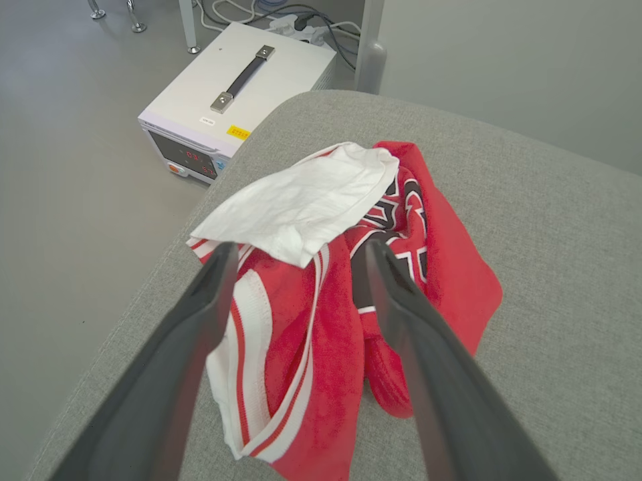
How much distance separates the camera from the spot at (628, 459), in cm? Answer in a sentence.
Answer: Relative to the camera, the spot at (628, 459) sits at a depth of 20.2 centimeters.
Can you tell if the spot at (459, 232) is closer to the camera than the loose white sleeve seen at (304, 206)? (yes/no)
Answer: No
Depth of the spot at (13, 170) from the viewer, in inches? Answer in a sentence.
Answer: The spot at (13, 170) sits 28.6 inches from the camera.
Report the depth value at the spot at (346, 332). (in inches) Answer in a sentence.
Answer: The depth of the spot at (346, 332) is 7.2 inches.
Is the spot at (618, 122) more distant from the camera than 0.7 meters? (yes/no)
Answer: No
